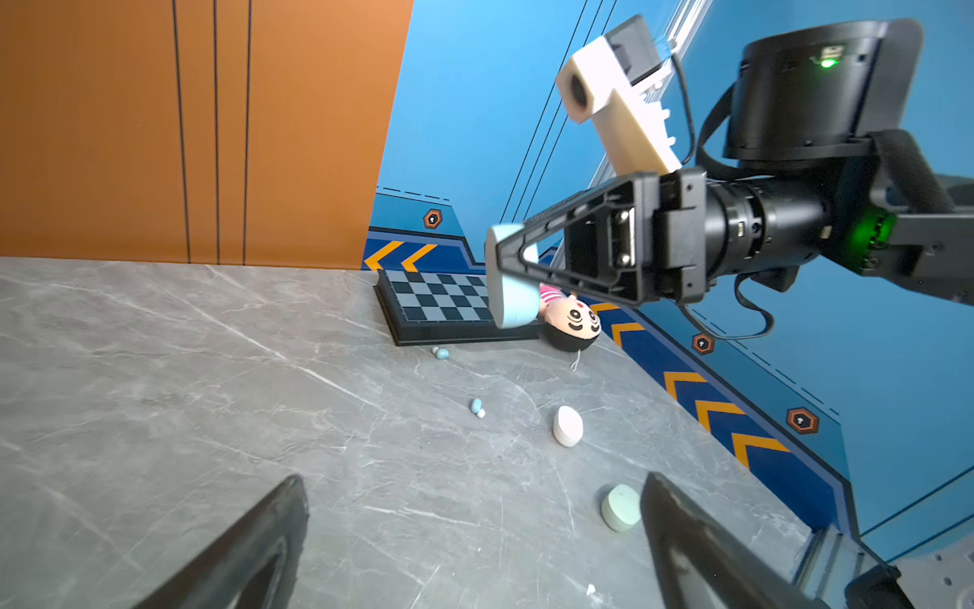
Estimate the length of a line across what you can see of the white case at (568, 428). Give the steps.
True size ≈ 5.7 cm
Opposite edges: (568, 406), (568, 446)
Apparent size = 446 − 406 = 40 px
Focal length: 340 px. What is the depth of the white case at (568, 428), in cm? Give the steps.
Depth = focal length × true size ÷ apparent size = 340 × 5.7 ÷ 40 = 48.5 cm
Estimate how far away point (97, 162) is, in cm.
43.3
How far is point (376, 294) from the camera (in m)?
0.636
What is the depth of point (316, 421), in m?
0.399
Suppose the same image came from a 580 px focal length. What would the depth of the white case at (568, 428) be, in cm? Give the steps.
Depth = focal length × true size ÷ apparent size = 580 × 5.7 ÷ 40 = 82.7 cm
